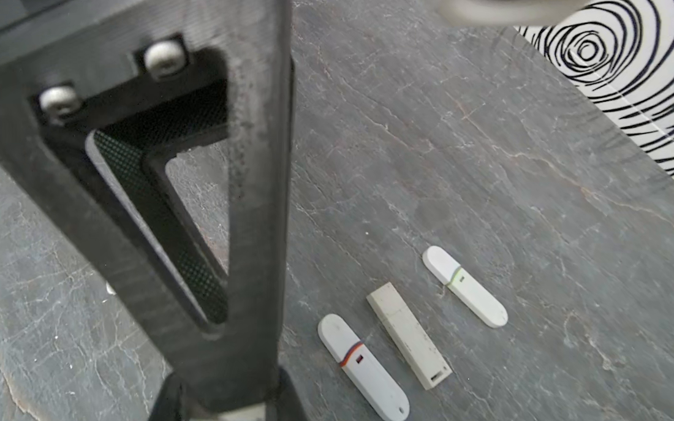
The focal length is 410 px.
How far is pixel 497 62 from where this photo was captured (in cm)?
49.5

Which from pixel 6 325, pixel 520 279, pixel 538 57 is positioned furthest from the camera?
pixel 538 57

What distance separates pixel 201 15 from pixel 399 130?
328mm

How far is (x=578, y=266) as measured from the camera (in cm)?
37.7

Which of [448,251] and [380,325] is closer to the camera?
[380,325]

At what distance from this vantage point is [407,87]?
16.38 inches

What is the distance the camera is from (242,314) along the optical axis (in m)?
0.08

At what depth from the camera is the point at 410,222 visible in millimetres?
333

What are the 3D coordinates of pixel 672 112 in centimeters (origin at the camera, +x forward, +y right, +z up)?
(51.8, 32.7, 10.0)

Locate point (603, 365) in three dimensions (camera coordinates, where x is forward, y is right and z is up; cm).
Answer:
(33.7, 16.3, -8.9)

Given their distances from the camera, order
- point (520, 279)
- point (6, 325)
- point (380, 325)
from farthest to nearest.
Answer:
point (520, 279) > point (380, 325) > point (6, 325)

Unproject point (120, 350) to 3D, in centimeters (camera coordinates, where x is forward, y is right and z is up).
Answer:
(20.7, -11.5, -7.0)

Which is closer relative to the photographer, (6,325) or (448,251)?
(6,325)

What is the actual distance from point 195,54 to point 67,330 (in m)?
0.20

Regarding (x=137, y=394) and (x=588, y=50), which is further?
(x=588, y=50)

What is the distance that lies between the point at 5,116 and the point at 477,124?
412 mm

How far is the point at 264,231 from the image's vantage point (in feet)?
0.26

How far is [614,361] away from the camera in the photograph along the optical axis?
344 millimetres

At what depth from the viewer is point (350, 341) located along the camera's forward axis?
0.847ft

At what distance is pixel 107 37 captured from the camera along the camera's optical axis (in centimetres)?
6.0

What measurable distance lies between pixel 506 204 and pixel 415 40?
0.624ft

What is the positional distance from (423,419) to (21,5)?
0.27 metres

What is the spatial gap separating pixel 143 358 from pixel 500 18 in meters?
0.21
